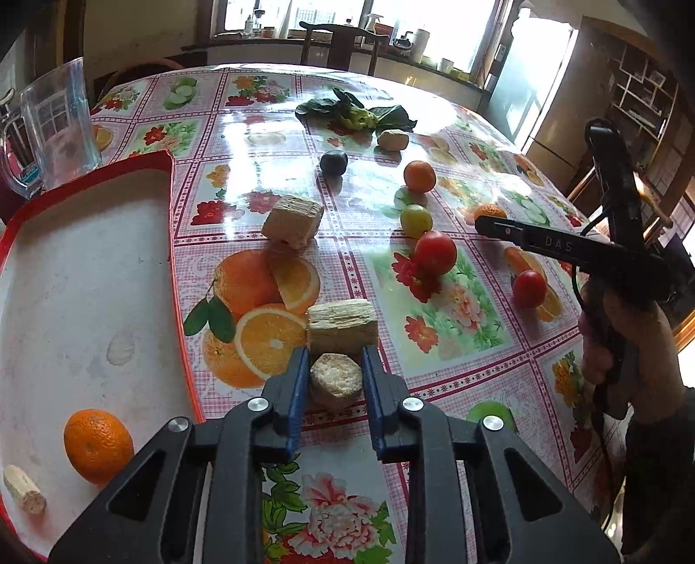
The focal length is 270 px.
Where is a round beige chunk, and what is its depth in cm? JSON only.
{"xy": [335, 381], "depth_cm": 11.1}
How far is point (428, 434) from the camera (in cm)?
6.4
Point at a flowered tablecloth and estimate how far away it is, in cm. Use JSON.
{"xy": [456, 369], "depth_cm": 14.4}
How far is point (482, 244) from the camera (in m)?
0.227
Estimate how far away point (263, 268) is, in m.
0.164
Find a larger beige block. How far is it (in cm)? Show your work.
Position in the image: (342, 326)
Endpoints: (308, 328), (377, 328)
Apparent size = 377 - 308 = 69 px
True size ≈ 3.3 cm
Distance from the camera = focal length · true size / apparent size = 270 · 3.3 / 69 = 12.9 cm
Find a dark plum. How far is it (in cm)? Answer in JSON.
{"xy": [333, 163], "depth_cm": 22.7}
